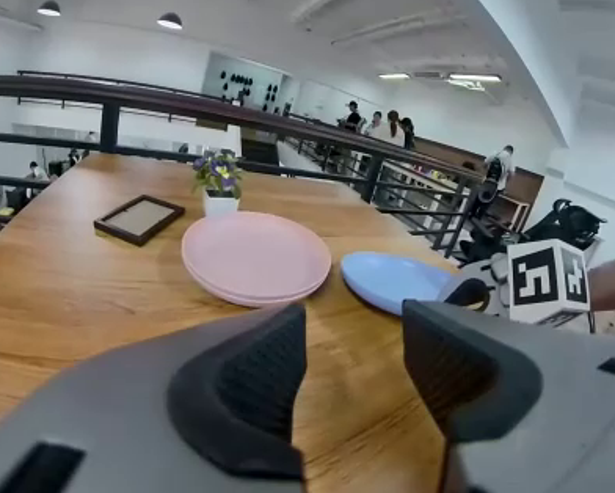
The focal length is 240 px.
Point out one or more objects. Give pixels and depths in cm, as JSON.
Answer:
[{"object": "blue plate", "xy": [391, 280], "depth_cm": 44.8}, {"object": "pink plate", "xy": [258, 256], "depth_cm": 44.4}]

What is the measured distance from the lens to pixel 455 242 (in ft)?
6.691

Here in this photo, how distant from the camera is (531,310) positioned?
0.543 feet

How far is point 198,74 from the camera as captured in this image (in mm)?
4332

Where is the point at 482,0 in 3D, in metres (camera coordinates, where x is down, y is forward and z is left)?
(-1.549, 0.729, -1.090)

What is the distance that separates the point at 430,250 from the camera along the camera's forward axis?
669 millimetres

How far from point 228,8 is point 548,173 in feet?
24.631

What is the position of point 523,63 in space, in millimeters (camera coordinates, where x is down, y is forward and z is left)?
(-1539, 1133, -1883)

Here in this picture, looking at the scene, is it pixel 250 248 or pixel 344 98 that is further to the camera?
pixel 344 98

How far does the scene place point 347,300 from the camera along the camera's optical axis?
40.3 cm

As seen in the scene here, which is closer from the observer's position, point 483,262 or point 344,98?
point 483,262

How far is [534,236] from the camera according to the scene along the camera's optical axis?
1.095 m

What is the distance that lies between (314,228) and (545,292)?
0.513 metres

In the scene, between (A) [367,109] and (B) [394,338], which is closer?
(B) [394,338]

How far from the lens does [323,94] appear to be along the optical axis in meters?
4.977

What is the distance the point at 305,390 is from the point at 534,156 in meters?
5.478

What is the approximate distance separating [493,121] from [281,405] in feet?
19.088

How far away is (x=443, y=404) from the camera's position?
7.2 centimetres
